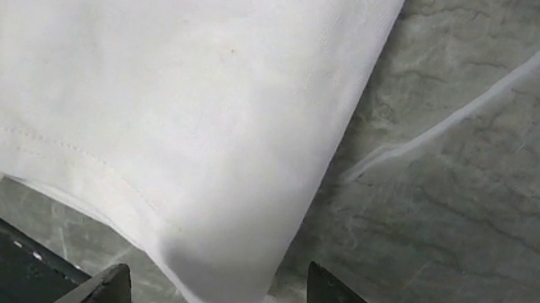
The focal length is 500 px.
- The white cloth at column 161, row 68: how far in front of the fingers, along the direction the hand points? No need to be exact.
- about 0.04 m
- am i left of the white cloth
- no
